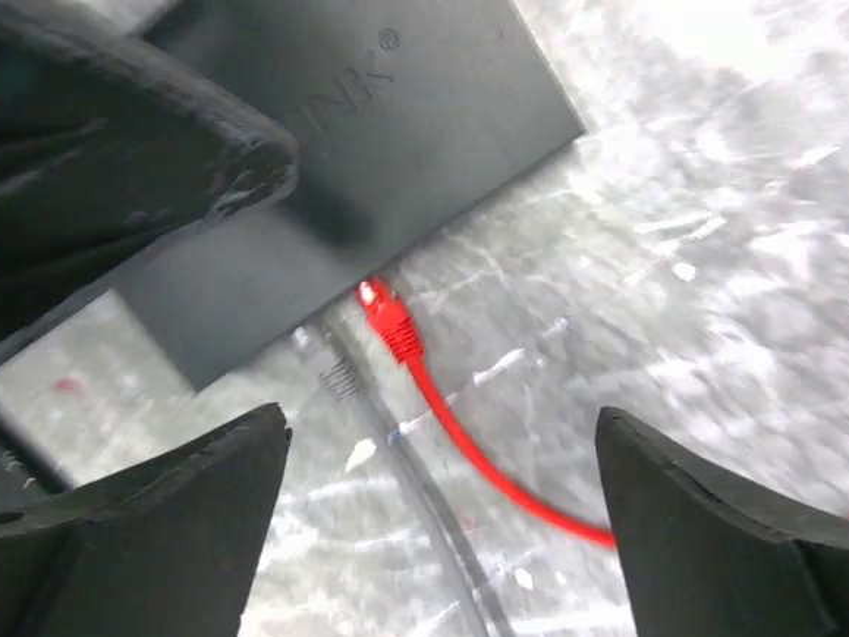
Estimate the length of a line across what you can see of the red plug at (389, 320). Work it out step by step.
True span ≈ 1.3 cm
Endpoints: (375, 328), (408, 312)
Span in pixels = √((408 - 375)² + (328 - 312)²) = 37 px
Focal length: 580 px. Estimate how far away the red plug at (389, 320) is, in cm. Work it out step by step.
Distance from the camera = focal length × true span / span in pixels = 580 × 1.3 / 37 = 20.4 cm
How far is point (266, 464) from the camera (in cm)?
13.5
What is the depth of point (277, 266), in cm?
18.9
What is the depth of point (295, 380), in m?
0.227
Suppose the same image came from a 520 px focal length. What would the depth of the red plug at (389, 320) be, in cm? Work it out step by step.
Distance from the camera = focal length × true span / span in pixels = 520 × 1.3 / 37 = 18.3 cm
